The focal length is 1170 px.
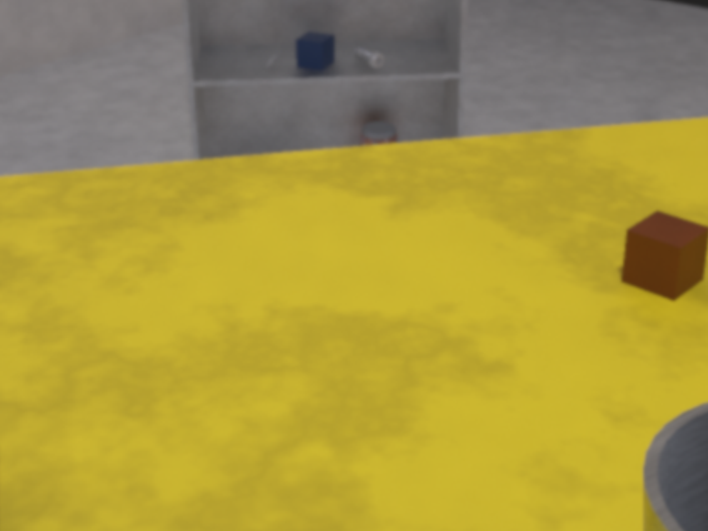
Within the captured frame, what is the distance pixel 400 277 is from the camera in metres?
0.58

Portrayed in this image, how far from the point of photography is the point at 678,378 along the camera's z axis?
19.64 inches

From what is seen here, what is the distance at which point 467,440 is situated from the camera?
1.516 feet

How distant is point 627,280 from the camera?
57.0 cm

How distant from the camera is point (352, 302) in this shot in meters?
0.56

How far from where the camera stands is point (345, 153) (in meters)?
0.72

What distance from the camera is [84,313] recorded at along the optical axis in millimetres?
551

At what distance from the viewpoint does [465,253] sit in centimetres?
60.1

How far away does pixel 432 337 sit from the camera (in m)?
0.53
